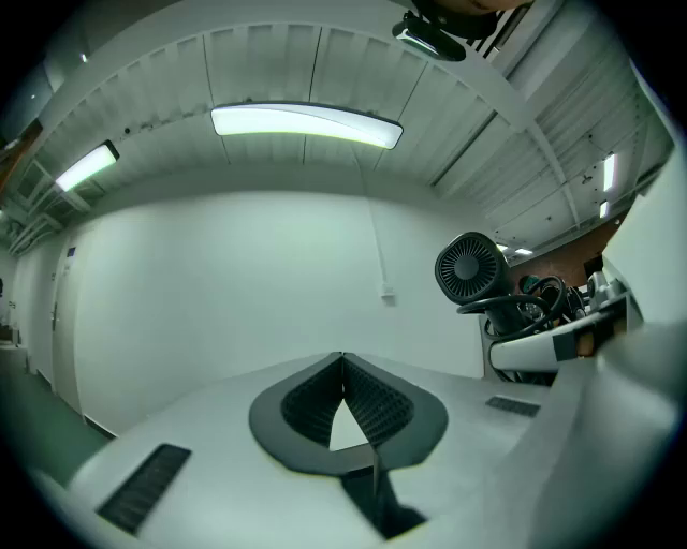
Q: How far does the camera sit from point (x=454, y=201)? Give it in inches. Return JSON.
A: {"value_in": 70.6}
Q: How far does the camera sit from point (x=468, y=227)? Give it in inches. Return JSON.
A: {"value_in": 66.3}
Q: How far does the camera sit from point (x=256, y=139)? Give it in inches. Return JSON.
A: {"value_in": 40.0}
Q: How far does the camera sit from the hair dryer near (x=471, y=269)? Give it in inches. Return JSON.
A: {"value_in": 5.1}
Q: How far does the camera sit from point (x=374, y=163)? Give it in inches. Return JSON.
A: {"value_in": 57.6}
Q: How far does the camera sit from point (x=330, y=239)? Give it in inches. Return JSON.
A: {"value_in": 45.3}
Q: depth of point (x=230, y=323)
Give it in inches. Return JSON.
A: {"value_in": 32.5}
